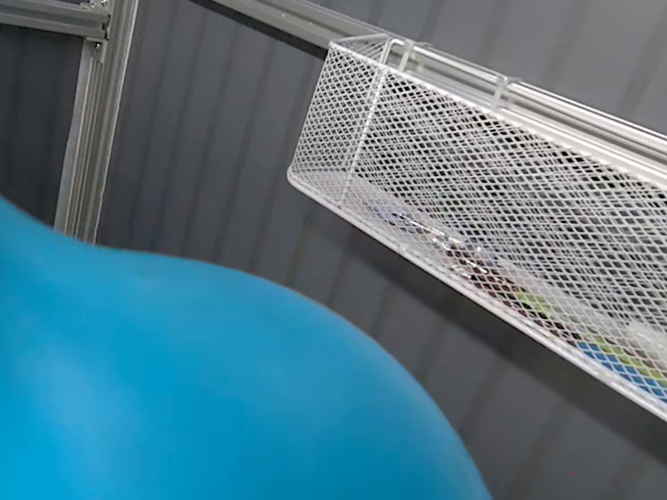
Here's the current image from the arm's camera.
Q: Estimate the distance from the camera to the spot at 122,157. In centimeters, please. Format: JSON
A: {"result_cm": 81.2}
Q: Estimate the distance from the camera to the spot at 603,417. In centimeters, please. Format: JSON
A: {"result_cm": 49.1}
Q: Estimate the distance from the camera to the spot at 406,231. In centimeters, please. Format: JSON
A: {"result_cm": 44.3}
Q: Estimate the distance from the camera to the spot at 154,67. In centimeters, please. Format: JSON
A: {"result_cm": 75.1}
